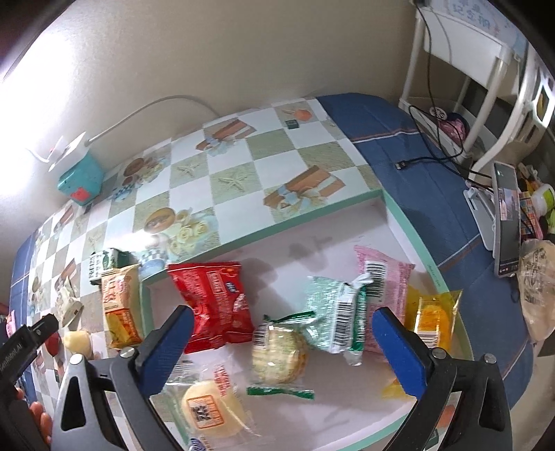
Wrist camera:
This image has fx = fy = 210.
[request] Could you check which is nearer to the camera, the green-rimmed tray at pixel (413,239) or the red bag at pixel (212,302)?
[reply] The nearer one is the red bag.
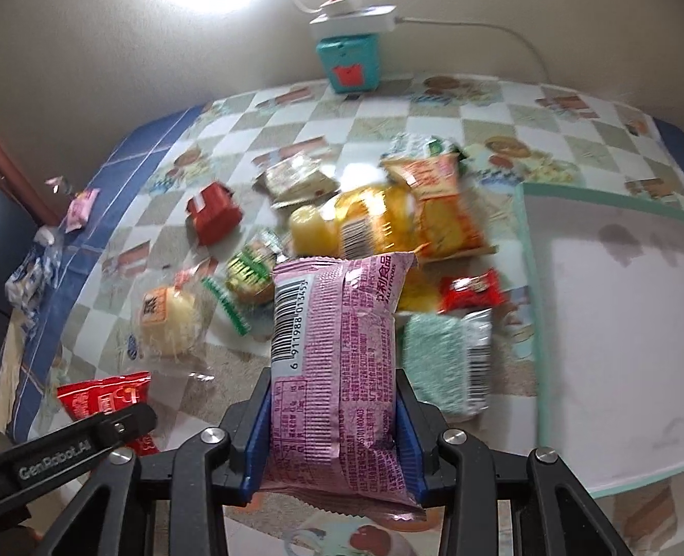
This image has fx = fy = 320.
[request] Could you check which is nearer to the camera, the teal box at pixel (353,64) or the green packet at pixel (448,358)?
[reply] The nearer one is the green packet.
